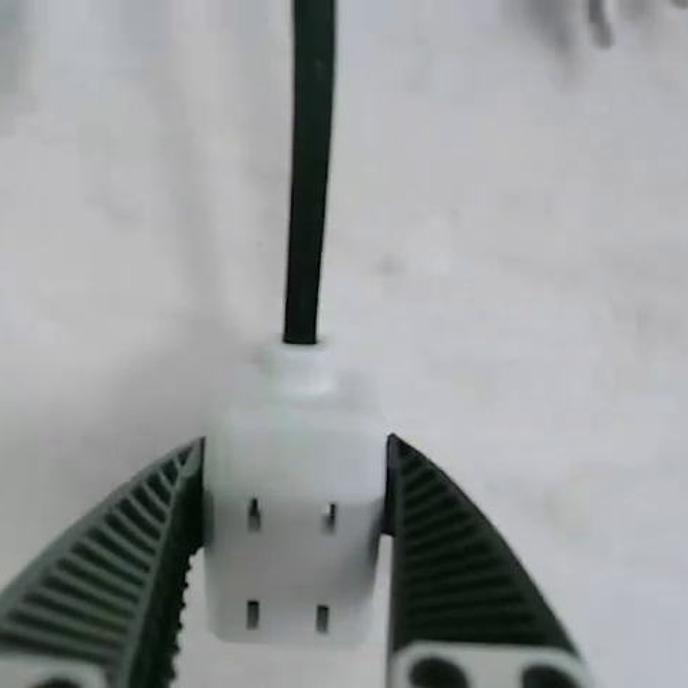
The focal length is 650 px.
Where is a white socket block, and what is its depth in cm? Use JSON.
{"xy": [294, 455], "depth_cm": 10.5}
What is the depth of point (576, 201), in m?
0.12
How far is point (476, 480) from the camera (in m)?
0.15
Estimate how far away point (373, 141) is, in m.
0.11
